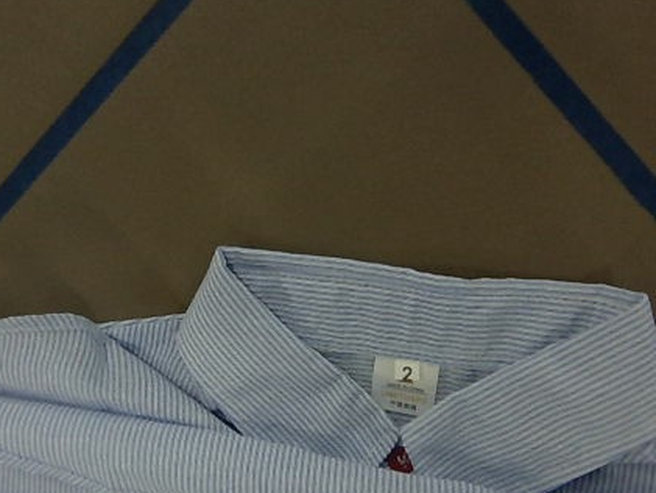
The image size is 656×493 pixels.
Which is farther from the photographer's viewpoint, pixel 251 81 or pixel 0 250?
pixel 0 250

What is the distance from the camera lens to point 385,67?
270 millimetres

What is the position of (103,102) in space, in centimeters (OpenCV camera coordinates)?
(-8.9, -5.7, 28.6)

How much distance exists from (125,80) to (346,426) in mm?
160

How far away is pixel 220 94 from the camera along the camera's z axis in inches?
11.00

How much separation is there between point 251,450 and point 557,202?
0.474 feet

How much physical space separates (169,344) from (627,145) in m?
0.187

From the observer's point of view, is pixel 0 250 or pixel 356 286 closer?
pixel 356 286

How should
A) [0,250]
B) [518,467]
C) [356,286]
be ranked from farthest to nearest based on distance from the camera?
1. [0,250]
2. [356,286]
3. [518,467]

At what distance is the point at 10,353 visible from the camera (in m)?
0.288

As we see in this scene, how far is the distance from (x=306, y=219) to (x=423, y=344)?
0.215 ft

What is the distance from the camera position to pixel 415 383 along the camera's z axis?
0.274m

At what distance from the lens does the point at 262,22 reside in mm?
274

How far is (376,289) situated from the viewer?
0.903 ft

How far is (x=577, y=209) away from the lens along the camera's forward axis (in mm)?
268

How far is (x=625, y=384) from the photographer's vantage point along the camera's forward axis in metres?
0.248

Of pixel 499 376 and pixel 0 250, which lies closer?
pixel 499 376

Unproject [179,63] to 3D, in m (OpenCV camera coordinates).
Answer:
(-0.057, -0.071, 0.279)

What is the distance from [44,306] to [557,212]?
212mm

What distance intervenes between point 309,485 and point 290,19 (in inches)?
6.73

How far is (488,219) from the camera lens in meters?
0.273

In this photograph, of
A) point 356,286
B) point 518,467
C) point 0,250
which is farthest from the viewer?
point 0,250

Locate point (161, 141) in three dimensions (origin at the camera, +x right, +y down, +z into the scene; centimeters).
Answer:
(-6.6, -4.2, 28.5)
